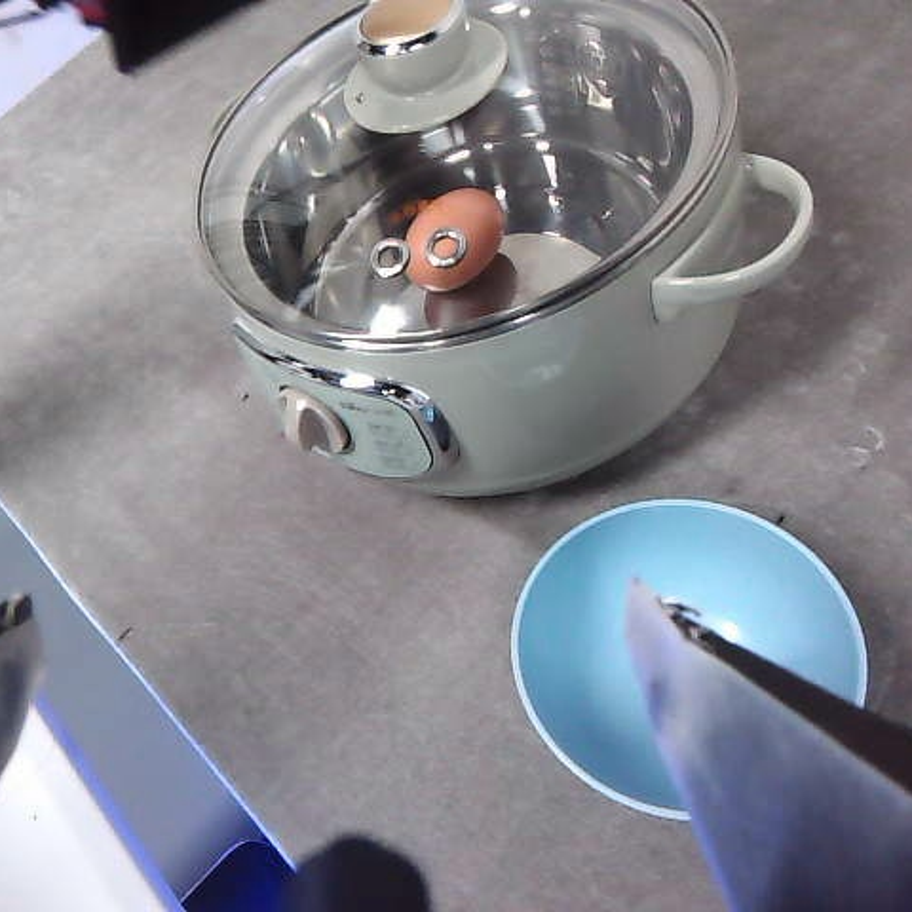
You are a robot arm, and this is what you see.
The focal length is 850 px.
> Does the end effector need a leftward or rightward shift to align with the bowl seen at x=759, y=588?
right
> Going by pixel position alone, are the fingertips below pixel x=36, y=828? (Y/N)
N
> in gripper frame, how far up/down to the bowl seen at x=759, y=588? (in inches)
down: 3.9in
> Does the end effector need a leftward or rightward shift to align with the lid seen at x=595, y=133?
right
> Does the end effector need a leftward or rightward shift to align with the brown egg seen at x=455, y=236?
right
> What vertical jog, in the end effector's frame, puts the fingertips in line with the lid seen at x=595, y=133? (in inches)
up: 2.6in
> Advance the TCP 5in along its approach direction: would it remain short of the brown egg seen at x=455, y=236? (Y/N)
Y
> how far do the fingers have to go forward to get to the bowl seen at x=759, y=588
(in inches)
~7.1in
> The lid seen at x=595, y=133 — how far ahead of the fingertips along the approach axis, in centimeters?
~34.0cm
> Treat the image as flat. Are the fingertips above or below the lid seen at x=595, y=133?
below
